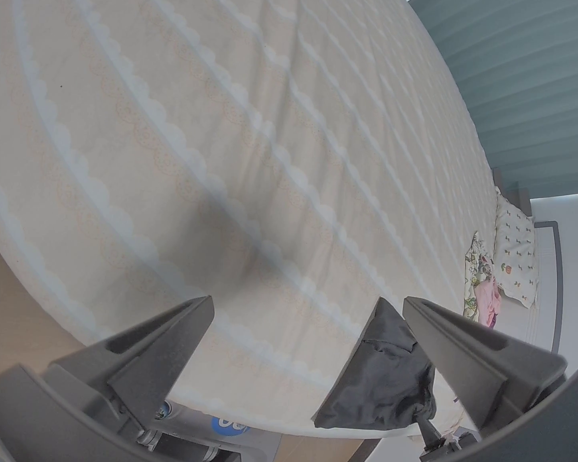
Point x=245, y=57 or point x=445, y=152, farther from camera?
Options: point x=245, y=57 | point x=445, y=152
point x=445, y=152
Find out if point x=383, y=36 is farther than 5.7 in from the camera
Options: Yes | No
Yes
Is the distance from the camera to point x=330, y=384 greater than the distance to point x=256, y=248?
Options: Yes | No
Yes
Distance from point x=245, y=57 to point x=445, y=152?
Options: 22.3 in | 45.8 in
22.3 in
Can you tell me which is farther away, point x=434, y=207 or point x=249, y=194?
Options: point x=434, y=207 | point x=249, y=194
point x=434, y=207
